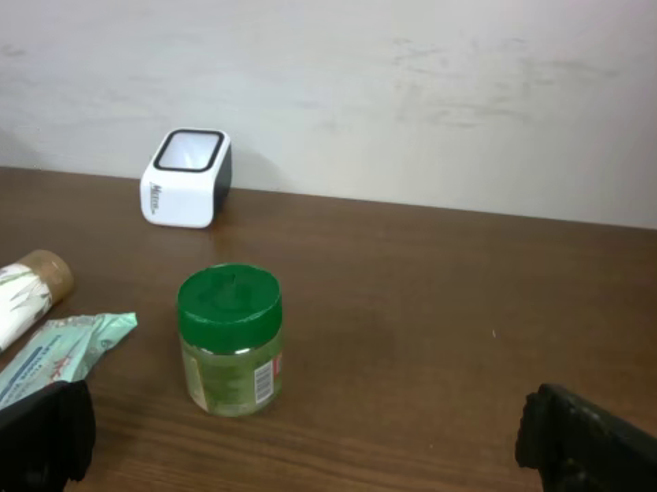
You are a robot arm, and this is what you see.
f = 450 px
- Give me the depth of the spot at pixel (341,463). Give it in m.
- From the viewpoint of this photo, the spot at pixel (341,463) is 0.273 m away.
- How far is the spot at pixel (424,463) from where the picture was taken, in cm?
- The distance between the lens and the spot at pixel (424,463) is 27.8 cm.
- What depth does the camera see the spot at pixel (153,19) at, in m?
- Seen from the camera, the spot at pixel (153,19) lies at a depth of 0.554 m.
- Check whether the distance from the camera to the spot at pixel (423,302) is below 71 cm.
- yes
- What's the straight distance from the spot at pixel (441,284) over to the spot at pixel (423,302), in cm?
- In the real scene, the spot at pixel (441,284) and the spot at pixel (423,302) are separated by 3.9 cm, point to point.
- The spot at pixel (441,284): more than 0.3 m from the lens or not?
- yes
